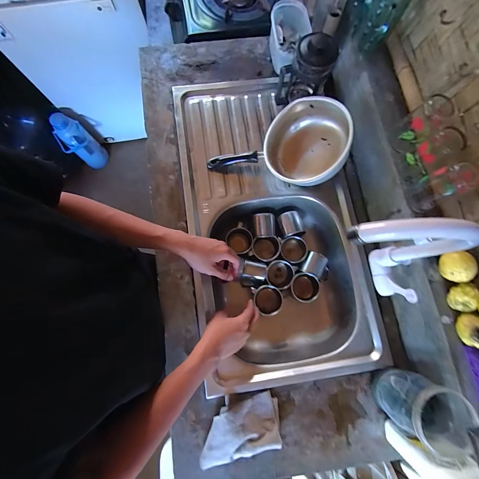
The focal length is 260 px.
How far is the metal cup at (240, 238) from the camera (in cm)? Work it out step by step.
Edge pixels: (231, 229), (250, 250)
True size ≈ 7.8 cm
Apparent size = sqrt((250 - 231)^2 + (250 - 229)^2) = 28 px
Distance from the camera = focal length * true size / apparent size = 260 * 7.8 / 28 = 72.4 cm
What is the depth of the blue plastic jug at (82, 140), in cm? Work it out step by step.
Edge pixels: (50, 115), (102, 167)
True size ≈ 40.9 cm
Apparent size = sqrt((102 - 50)^2 + (167 - 115)^2) = 74 px
Distance from the camera = focal length * true size / apparent size = 260 * 40.9 / 74 = 143.7 cm
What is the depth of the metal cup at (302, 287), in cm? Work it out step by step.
Edge pixels: (289, 287), (320, 287)
True size ≈ 8.0 cm
Apparent size = 320 - 289 = 31 px
Distance from the camera = focal length * true size / apparent size = 260 * 8.0 / 31 = 67.1 cm
